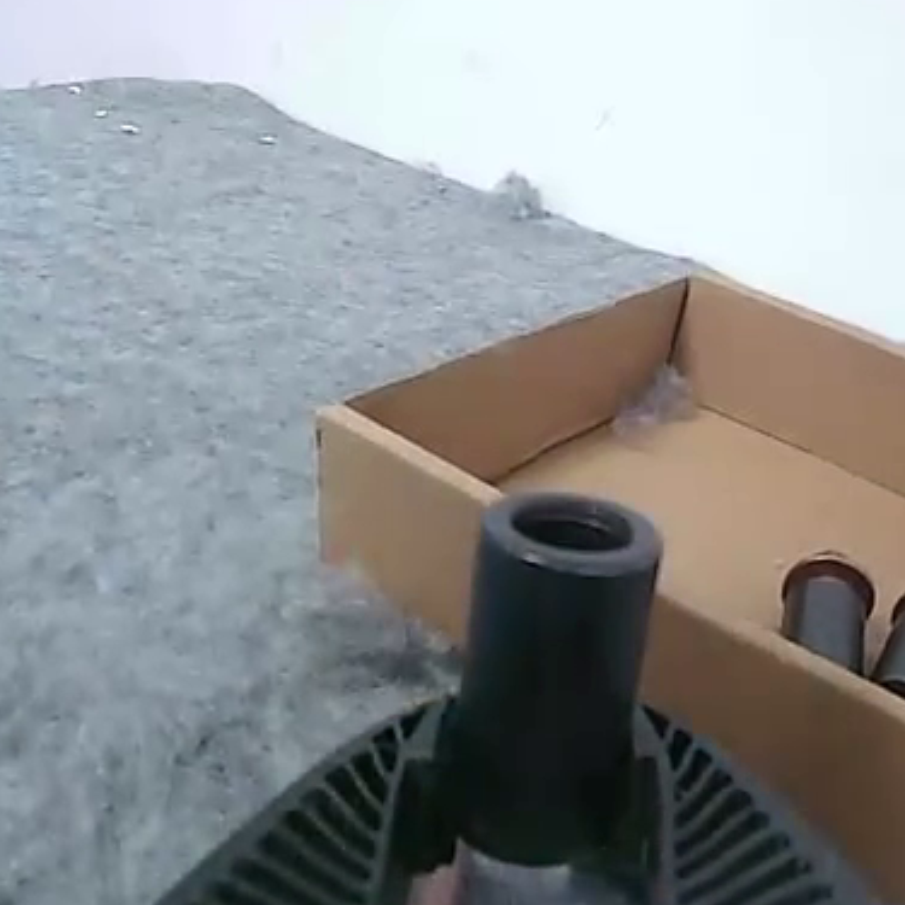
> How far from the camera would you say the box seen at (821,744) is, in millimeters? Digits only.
173
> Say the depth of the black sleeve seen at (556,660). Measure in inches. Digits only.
3.9
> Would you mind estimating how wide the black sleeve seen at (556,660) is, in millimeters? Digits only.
17
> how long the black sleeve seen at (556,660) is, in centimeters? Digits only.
3.7
